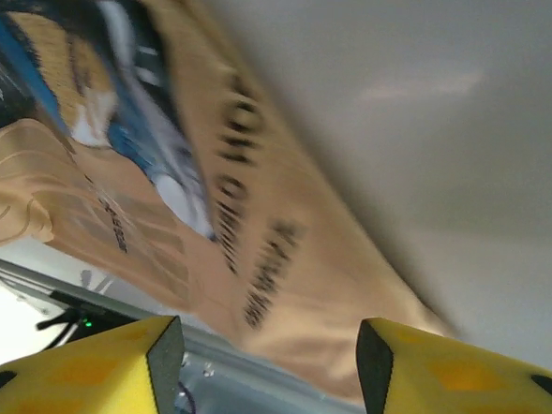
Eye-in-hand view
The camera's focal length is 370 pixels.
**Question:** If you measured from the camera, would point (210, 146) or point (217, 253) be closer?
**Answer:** It looks like point (210, 146) is nearer.

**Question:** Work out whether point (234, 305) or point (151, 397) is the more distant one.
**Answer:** Point (234, 305) sits farther back.

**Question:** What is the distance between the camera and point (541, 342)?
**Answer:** Maybe 11.4 centimeters.

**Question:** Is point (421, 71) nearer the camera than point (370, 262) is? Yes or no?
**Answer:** Yes

